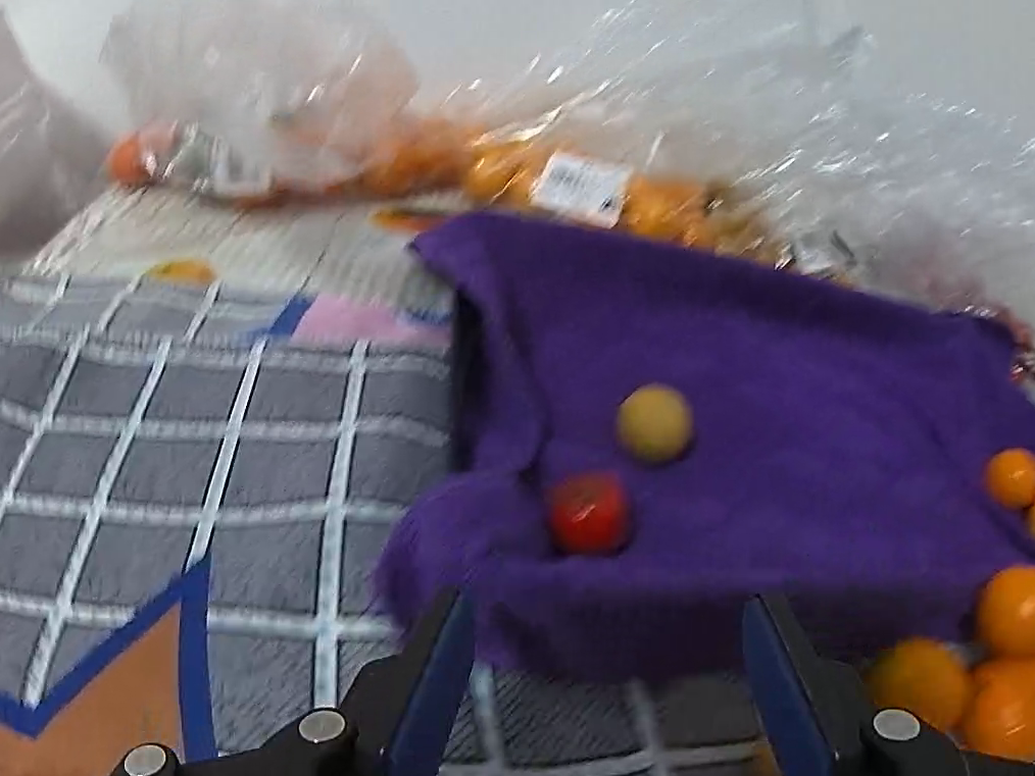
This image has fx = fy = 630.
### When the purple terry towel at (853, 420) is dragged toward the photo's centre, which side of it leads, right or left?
Left.

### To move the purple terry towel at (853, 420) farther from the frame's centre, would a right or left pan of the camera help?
Left.

